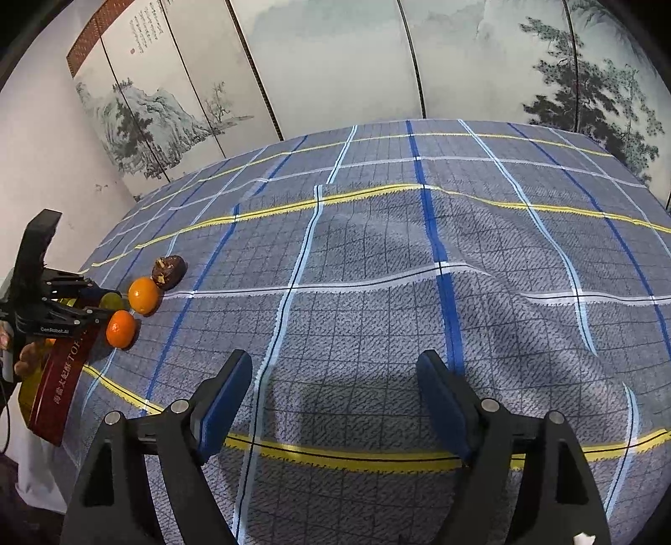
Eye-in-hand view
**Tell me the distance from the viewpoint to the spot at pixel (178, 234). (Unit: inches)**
About 12.4 inches from the camera.

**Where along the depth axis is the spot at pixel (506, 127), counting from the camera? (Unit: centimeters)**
That's 32.3 centimeters.

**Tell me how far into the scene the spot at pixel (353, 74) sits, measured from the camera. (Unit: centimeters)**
Roughly 58.1 centimeters from the viewpoint.

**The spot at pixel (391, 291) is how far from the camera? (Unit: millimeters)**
Depth: 157 millimeters.

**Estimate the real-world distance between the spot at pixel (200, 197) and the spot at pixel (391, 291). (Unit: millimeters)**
Around 402 millimeters, point to point.

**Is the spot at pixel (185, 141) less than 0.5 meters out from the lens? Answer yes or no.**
no

